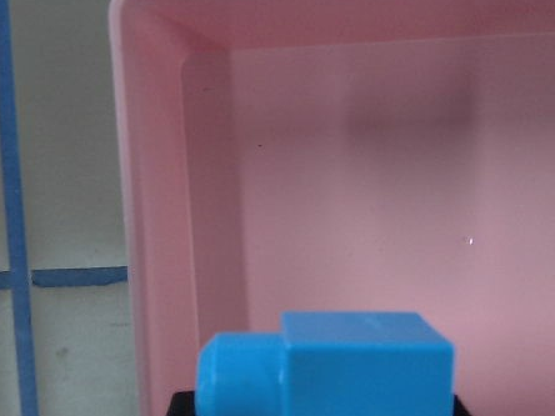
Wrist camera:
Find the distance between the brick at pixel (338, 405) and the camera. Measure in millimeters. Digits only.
127
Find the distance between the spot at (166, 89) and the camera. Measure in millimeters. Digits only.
280
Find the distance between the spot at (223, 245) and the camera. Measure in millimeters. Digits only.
320
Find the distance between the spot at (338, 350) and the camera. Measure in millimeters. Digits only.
128
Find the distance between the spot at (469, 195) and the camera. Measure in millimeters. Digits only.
318
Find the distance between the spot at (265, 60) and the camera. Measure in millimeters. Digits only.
312
